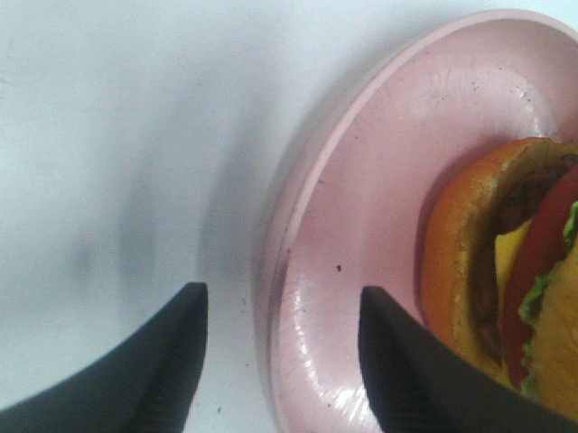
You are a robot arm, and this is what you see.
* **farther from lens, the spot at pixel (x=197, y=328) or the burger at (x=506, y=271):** the burger at (x=506, y=271)
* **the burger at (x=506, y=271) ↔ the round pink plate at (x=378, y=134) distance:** 6.6 cm
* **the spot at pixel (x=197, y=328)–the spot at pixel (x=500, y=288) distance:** 11.4 cm
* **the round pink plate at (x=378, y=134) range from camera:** 16.5 cm
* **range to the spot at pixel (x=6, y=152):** 11.3 cm
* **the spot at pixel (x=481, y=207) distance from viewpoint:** 17.0 cm
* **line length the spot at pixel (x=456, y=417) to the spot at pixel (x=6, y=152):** 11.4 cm
